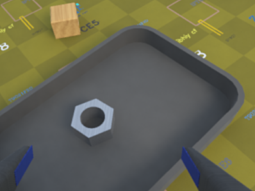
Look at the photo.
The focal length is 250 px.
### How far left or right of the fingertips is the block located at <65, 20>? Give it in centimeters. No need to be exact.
Around 5 cm left.

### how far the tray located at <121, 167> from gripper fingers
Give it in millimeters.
About 49 mm.

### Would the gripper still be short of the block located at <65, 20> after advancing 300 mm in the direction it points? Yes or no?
no

